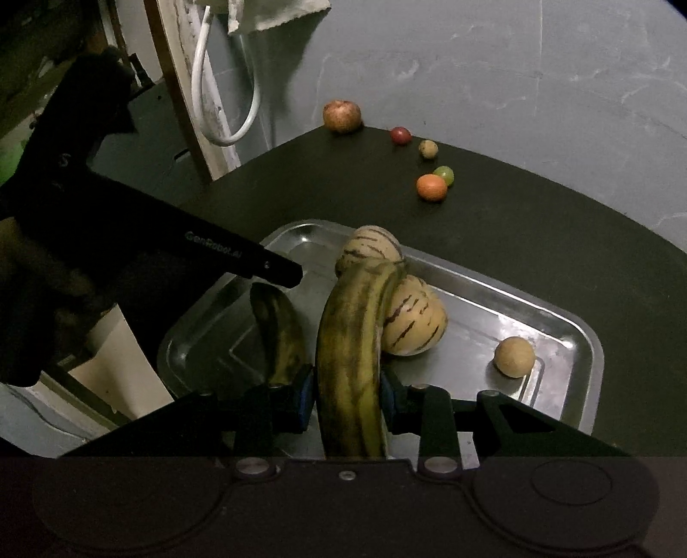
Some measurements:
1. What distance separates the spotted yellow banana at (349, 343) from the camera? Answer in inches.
5.1 in
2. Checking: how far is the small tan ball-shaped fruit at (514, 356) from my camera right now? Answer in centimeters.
17.8 cm
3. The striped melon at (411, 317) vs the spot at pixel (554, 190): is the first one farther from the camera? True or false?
False
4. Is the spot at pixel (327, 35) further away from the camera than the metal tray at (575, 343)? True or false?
True
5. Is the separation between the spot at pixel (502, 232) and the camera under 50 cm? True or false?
True
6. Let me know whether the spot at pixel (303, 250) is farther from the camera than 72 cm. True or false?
False
